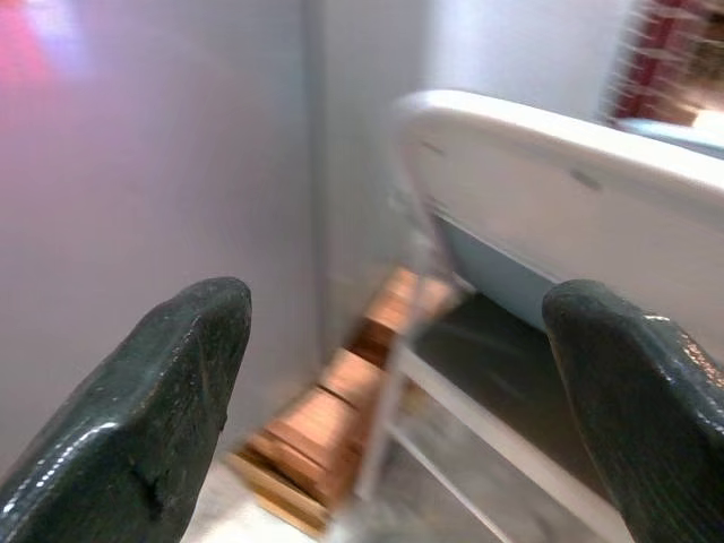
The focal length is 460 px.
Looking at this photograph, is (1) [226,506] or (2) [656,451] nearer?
(2) [656,451]

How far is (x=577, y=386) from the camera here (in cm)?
8.7

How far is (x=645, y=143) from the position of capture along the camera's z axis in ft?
0.871

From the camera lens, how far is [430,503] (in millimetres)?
842

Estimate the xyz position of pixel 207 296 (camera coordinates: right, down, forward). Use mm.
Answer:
(-28, 6, 83)

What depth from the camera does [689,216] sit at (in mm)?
258

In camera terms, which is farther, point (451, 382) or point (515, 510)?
point (515, 510)

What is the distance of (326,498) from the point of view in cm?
80.0

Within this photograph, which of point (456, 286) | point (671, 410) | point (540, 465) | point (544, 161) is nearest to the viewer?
point (671, 410)

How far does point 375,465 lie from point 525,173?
2.114ft

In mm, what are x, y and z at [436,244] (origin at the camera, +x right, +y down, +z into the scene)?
(95, -27, 587)

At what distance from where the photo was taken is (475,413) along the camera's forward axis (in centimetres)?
53.7

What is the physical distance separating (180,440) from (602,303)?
7.3 centimetres

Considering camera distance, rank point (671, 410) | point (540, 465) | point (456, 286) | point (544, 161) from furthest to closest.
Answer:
point (456, 286) → point (540, 465) → point (544, 161) → point (671, 410)

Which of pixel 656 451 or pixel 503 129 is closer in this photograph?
pixel 656 451

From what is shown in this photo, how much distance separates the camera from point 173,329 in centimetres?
7.0

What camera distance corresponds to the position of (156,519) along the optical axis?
0.209ft

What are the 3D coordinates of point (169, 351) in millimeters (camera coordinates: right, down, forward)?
(-27, 12, 65)

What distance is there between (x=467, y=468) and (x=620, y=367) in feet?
3.018

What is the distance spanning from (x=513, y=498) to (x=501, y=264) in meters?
0.577

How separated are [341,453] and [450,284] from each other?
357 mm

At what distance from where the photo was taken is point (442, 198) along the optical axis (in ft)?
1.521
